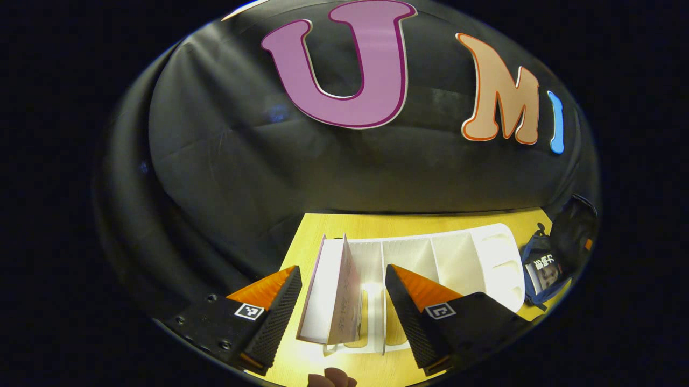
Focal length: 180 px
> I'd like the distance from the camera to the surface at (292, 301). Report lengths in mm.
106mm
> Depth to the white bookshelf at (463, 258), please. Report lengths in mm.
245mm
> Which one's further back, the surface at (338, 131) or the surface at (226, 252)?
the surface at (226, 252)
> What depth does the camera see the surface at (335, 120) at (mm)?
292mm
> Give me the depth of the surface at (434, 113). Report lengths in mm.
253mm
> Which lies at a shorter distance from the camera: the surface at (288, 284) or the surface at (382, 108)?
the surface at (288, 284)
